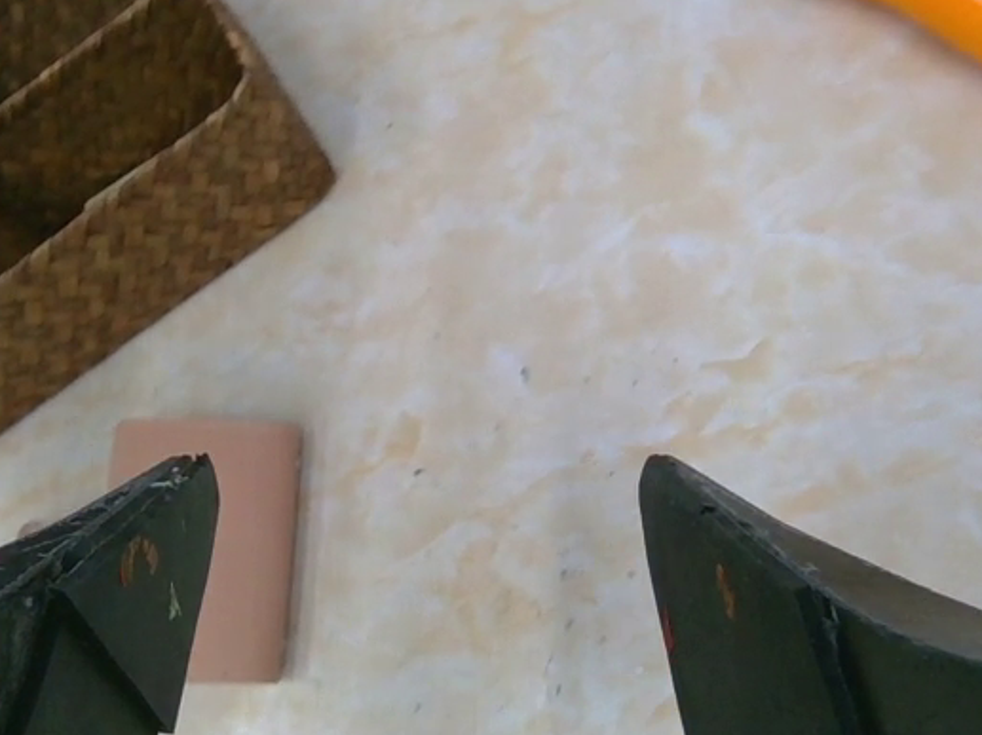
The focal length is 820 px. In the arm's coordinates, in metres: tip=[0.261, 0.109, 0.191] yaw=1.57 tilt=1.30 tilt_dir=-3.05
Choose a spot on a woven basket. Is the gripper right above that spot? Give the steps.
Woven basket: pixel (76, 122)
Going straight down, the gripper lands at: (585, 603)
Error right in the image ≈ -0.228 m
Error up in the image ≈ 0.235 m
Image right, in the arm's axes = (cos(yaw), sin(yaw)) = (cos(1.57), sin(1.57)) = (0.001, 1.000)
Image up, in the arm's axes = (-sin(yaw), cos(yaw)) = (-1.000, 0.001)
Move = error right * image right + error up * image up = -0.228 * (0.001, 1.000) + 0.235 * (-1.000, 0.001) = (-0.235, -0.228) m
Goal = tip + move = (0.261, 0.109) + (-0.235, -0.228) = (0.026, -0.119) m
Distance to move = sqrt((-0.235)^2 + (-0.228)^2) = 0.327 m
Lined up (within 0.02 m)? 0.327 >= 0.02, so no
